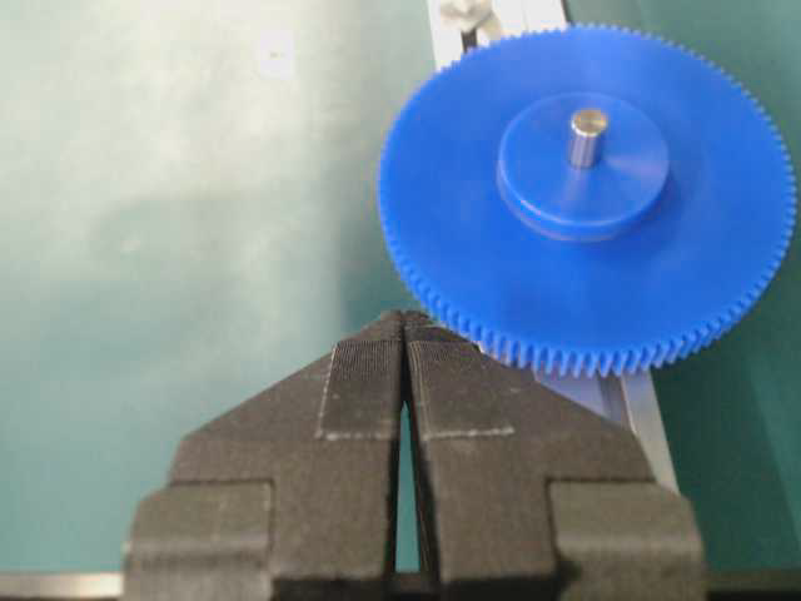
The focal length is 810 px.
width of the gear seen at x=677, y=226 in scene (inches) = 5.8
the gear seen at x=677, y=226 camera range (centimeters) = 28.2
